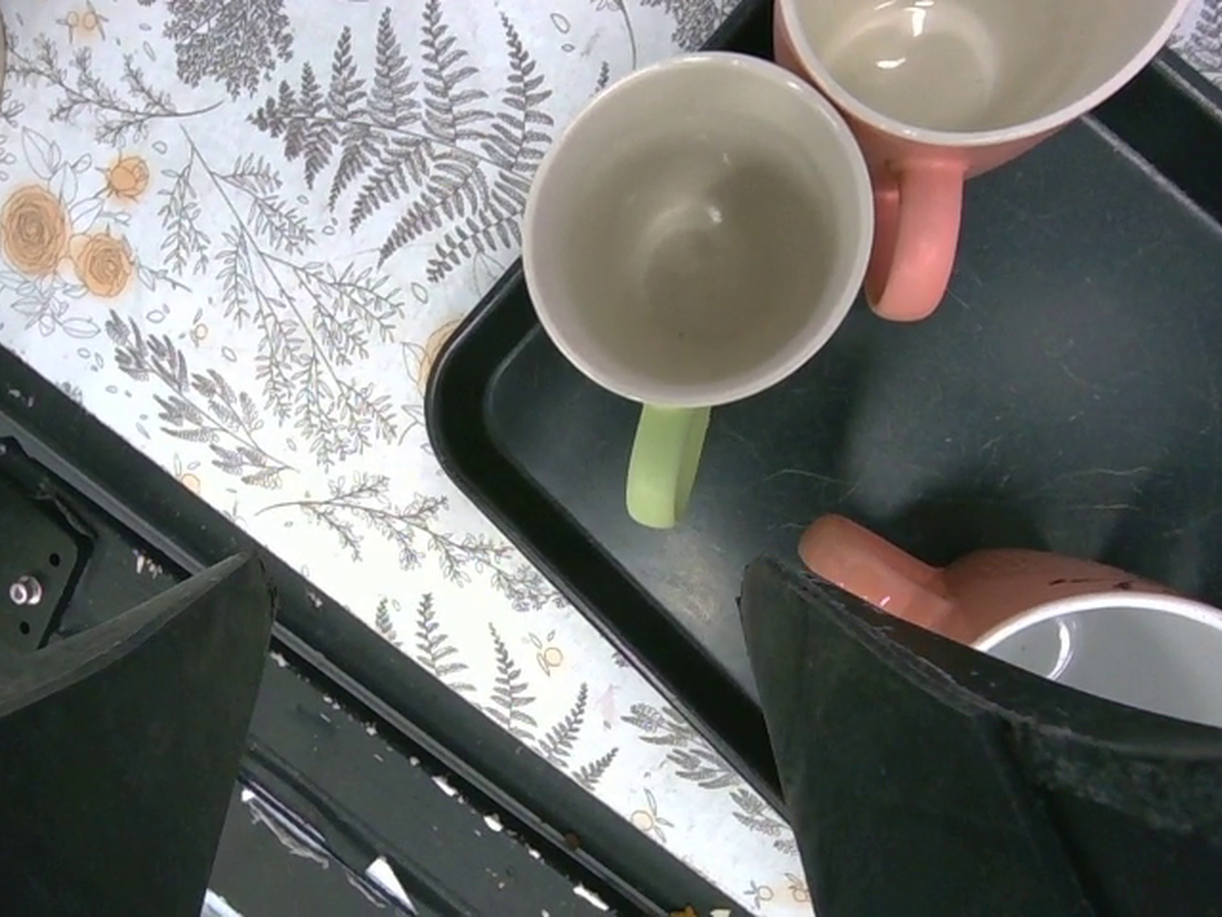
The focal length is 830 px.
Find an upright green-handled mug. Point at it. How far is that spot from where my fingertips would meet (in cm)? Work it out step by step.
Where the fingertips would meet: at (503, 569), depth ≈ 14.9 cm
Upright green-handled mug: at (697, 228), depth ≈ 28.5 cm
Forward = object depth - fingertip depth = 28.5 - 14.9 = 13.6 cm
Right of the fingertips ≈ 6.6 cm
Down from the fingertips ≈ -10.1 cm
Straight-line distance = sqrt(forward^2 + right^2 + down^2) = sqrt(13.6^2 + 6.6^2 + (-10.1)^2) = 18.2 cm
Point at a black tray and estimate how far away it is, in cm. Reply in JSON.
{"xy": [1066, 423], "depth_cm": 26.6}
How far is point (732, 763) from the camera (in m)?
0.285
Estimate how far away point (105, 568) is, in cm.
38.1
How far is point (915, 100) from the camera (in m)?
0.261
